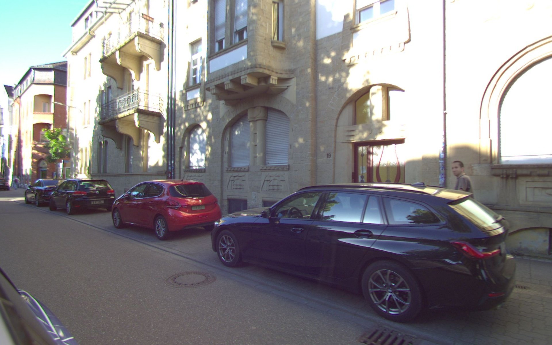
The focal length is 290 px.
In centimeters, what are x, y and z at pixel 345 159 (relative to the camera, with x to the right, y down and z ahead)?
(202, -33, 791)

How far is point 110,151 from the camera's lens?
18.1m

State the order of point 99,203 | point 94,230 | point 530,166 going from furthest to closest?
1. point 99,203
2. point 94,230
3. point 530,166

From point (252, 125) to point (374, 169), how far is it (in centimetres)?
431

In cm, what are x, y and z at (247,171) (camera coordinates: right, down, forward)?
(-82, 1, 998)

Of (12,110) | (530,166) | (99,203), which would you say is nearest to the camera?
(530,166)

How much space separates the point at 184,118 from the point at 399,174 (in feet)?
31.7

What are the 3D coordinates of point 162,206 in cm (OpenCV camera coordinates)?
(-271, 83, 710)

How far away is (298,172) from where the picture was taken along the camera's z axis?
8440 mm

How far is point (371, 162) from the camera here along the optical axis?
7721 millimetres

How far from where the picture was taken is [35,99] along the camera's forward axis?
3636 cm

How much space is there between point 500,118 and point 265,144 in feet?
20.3

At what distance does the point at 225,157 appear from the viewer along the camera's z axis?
10.8 meters

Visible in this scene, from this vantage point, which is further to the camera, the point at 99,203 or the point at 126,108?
the point at 126,108

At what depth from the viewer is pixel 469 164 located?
512 centimetres

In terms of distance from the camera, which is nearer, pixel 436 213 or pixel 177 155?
pixel 436 213

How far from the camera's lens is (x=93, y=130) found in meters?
20.7

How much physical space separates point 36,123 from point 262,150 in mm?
39930

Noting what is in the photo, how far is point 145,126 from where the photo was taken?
13517 mm

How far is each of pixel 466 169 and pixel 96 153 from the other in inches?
838

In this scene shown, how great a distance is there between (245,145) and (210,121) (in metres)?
2.41

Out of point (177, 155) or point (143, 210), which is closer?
point (143, 210)

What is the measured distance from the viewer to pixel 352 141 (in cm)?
785
